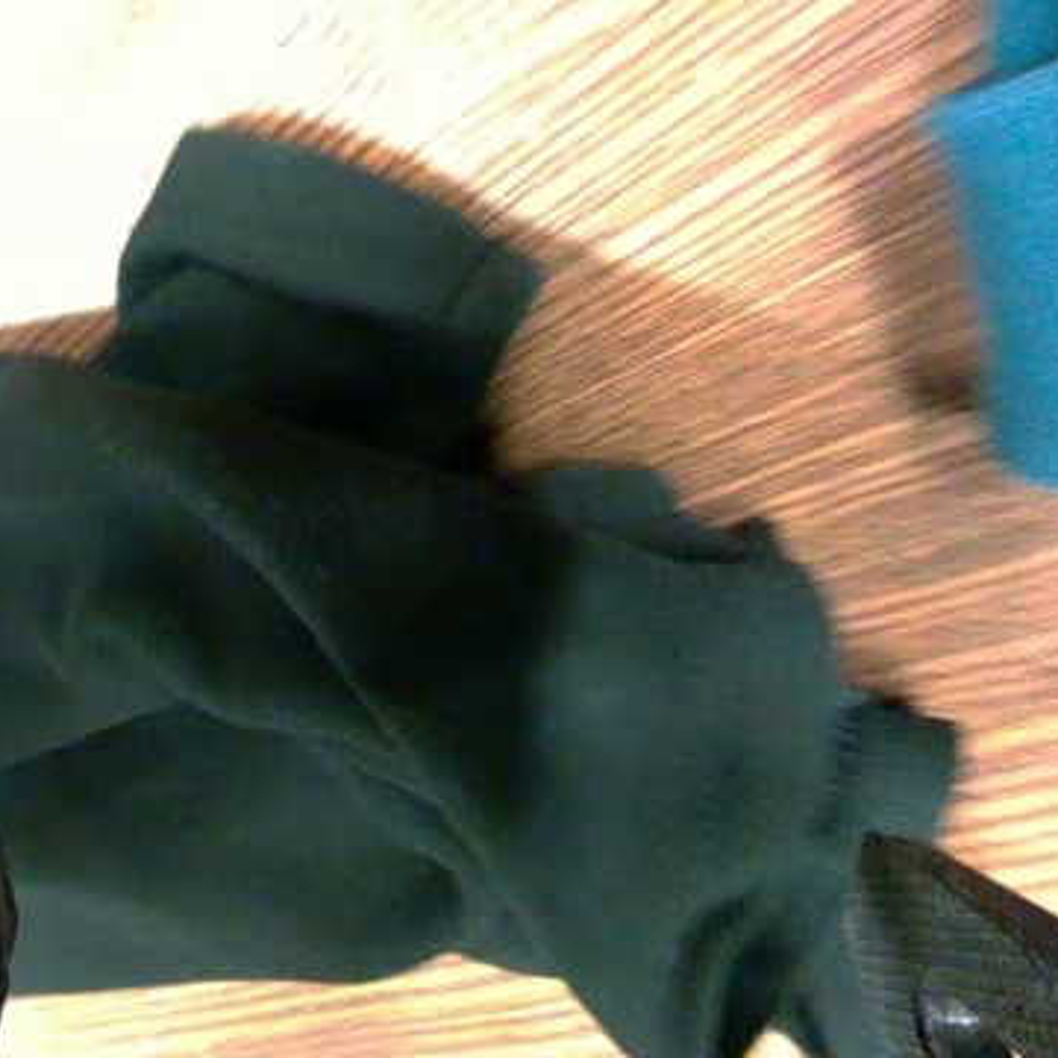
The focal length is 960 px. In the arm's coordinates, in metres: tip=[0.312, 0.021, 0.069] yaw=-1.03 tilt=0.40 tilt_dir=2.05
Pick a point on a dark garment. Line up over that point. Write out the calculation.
Dark garment: pixel (365, 709)
Where the gripper would land: (608, 607)
Error right in the picture ≈ -0.035 m
Error up in the picture ≈ -0.019 m
Picture right, in the arm's axes = (cos(yaw), sin(yaw)) = (cos(-1.03), sin(-1.03)) = (0.515, -0.857)
Picture up, in the arm's axes = (-sin(yaw), cos(yaw)) = (0.857, 0.515)
Move = error right × picture right + error up × picture up = -0.035 × (0.515, -0.857) + (-0.019) × (0.857, 0.515) = (-0.034, 0.020) m
New position = tip + move = (0.312, 0.021) + (-0.034, 0.020) = (0.278, 0.041) m
Distance to move = √((-0.034)² + 0.020²) = 0.039 m
Lined up to begin with (within 0.02 m)? 0.039 ≥ 0.02, so no
